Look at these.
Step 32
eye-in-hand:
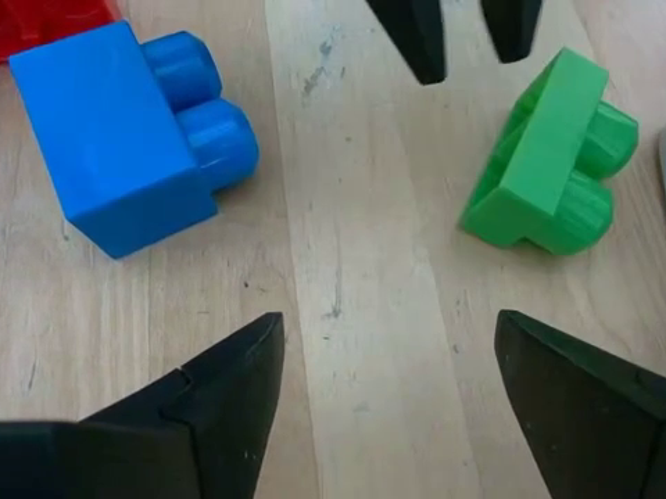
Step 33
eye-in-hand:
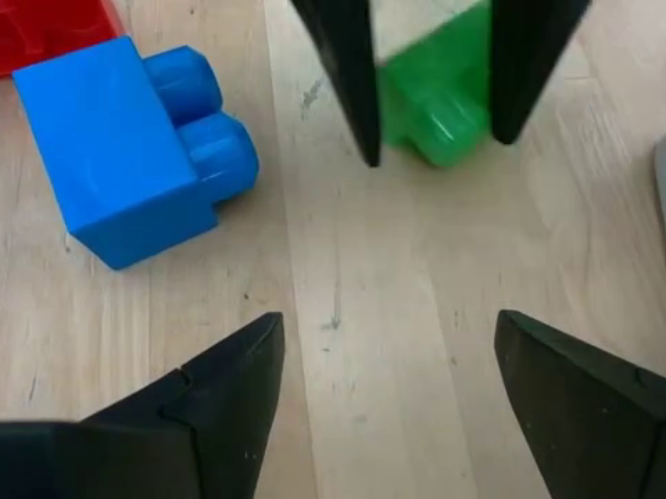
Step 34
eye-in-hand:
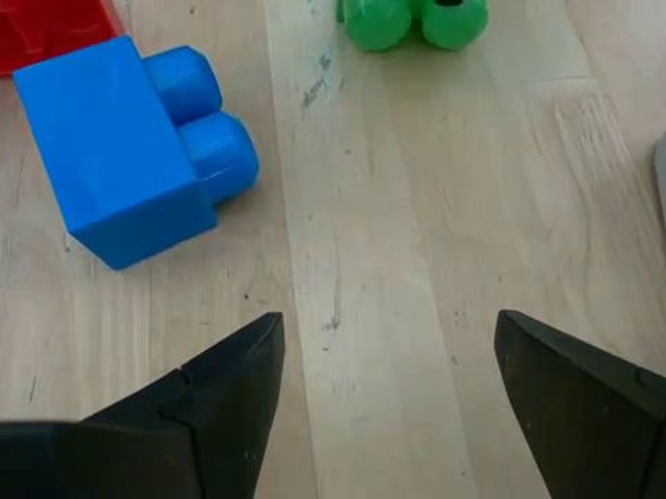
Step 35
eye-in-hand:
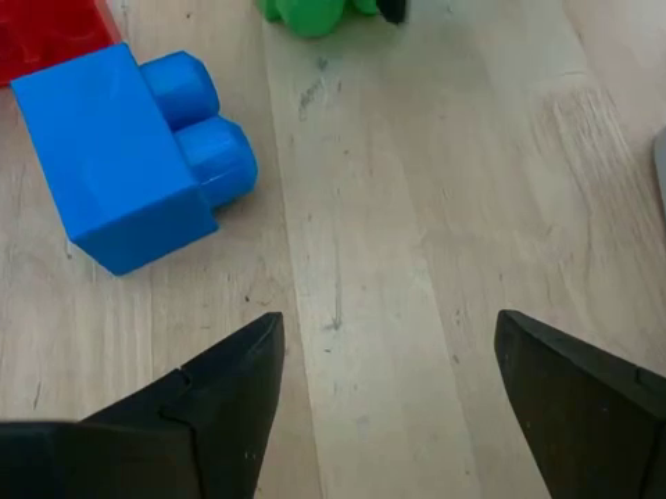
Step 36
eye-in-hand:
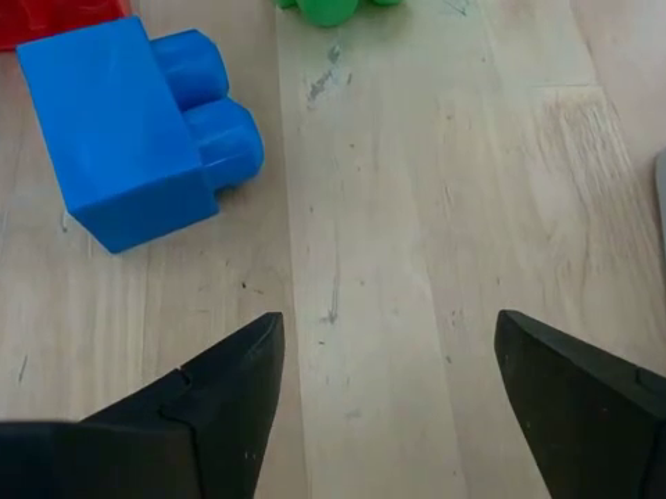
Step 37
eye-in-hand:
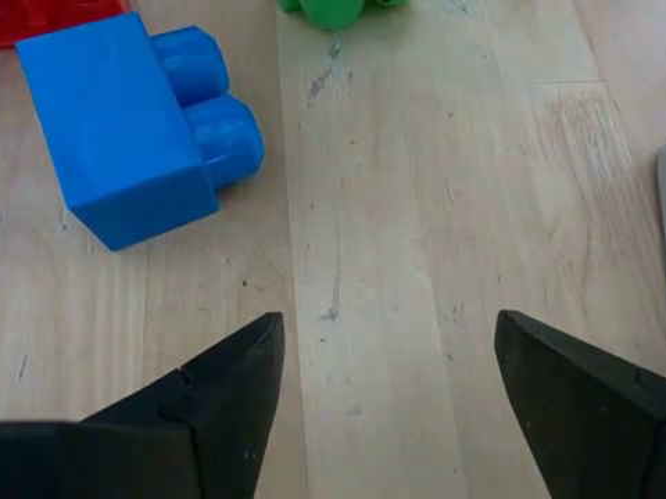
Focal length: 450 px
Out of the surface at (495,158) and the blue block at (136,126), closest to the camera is the blue block at (136,126).
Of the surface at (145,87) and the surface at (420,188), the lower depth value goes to the surface at (145,87).
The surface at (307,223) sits 16.0 cm from the camera.
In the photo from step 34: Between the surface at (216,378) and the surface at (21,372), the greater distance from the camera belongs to the surface at (21,372).
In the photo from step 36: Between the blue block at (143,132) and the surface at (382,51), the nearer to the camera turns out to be the blue block at (143,132).
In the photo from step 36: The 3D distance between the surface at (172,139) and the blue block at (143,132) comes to 0.9 cm.
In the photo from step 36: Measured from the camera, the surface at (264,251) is 15.6 cm away.
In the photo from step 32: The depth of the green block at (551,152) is 13.8 cm.
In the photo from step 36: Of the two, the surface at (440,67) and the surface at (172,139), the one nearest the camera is the surface at (172,139).
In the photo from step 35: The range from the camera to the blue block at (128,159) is 13.6 cm.
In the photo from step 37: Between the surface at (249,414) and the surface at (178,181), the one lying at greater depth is the surface at (178,181).
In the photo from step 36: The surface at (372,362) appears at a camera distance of 14.5 cm.
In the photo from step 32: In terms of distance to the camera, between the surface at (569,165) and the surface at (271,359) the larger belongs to the surface at (569,165).
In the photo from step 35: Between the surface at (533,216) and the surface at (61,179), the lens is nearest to the surface at (61,179).
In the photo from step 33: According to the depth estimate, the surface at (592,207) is 17.0 cm from the camera.
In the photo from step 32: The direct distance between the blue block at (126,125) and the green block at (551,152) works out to 13.0 cm.
